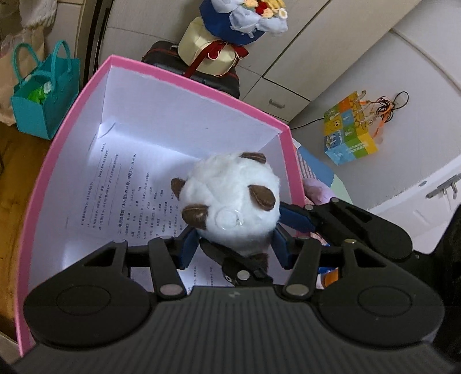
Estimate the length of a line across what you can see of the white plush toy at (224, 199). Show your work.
Physical span ≈ 6.2 cm
Opposite edges: (214, 242), (237, 152)
Apparent span = √((237 - 214)² + (242 - 152)²) = 93 px
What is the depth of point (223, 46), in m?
0.55
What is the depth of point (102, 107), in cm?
19.0
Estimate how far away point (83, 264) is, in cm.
6.5
